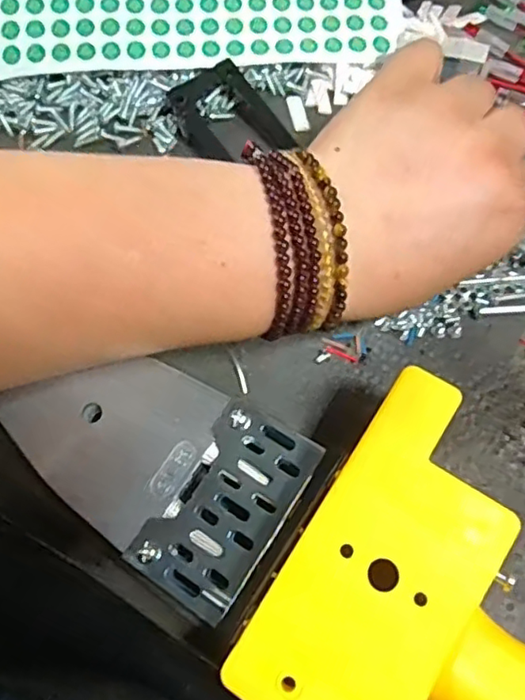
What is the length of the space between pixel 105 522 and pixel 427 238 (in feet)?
0.522

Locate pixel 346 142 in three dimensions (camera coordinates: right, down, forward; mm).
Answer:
(29, -72, 205)

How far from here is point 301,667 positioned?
0.188 metres

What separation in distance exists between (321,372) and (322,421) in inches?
0.89

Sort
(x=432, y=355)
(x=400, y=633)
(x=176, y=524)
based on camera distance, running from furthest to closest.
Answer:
(x=432, y=355) > (x=176, y=524) > (x=400, y=633)

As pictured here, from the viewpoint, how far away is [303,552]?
0.650 ft

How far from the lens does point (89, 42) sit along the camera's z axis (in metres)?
0.305

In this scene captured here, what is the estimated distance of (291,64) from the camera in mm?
314

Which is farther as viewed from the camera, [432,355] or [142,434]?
[432,355]

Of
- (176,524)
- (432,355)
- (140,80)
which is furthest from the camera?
(140,80)

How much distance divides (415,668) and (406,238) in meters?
0.140

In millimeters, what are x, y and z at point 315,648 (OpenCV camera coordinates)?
(17, 98, 189)

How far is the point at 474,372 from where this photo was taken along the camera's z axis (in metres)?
0.260

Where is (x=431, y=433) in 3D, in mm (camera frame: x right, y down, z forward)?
(58, 29, 201)

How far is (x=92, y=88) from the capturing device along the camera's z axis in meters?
0.307

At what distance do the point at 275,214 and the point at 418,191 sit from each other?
5.2cm

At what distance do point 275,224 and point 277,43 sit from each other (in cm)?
17.8

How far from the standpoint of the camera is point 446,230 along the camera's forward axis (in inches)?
8.01

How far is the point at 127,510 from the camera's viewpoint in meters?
0.222

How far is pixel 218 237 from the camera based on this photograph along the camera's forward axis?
17.8 centimetres

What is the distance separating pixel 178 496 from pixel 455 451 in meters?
0.116

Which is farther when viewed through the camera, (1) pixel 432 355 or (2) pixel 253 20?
(2) pixel 253 20

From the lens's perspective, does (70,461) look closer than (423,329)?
Yes
